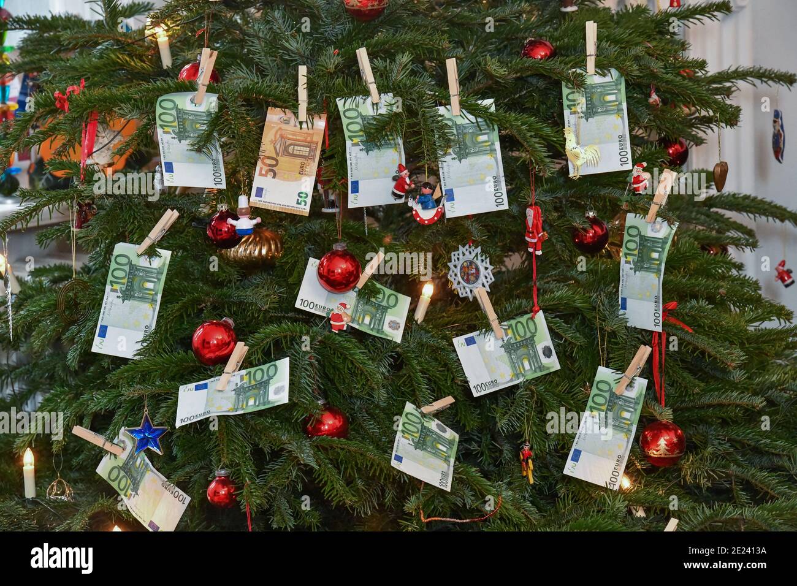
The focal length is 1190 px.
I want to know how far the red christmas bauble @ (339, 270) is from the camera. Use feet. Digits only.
4.9

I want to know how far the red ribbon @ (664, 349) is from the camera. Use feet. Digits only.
5.2

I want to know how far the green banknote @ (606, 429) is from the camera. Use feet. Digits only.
5.2

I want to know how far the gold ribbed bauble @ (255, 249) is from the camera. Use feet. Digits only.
5.2

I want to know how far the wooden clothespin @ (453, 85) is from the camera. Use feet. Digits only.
4.9

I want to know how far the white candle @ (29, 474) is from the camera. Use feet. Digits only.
5.3

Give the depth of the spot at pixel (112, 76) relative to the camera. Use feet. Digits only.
5.3

